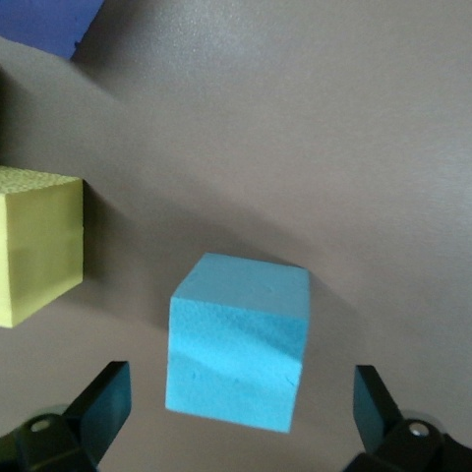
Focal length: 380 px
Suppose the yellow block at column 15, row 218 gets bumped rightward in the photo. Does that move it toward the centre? Yes.
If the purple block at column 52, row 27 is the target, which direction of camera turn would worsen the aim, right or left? Right.
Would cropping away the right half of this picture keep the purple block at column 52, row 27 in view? Yes.
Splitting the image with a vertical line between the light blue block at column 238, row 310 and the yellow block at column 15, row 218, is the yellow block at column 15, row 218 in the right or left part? Left.
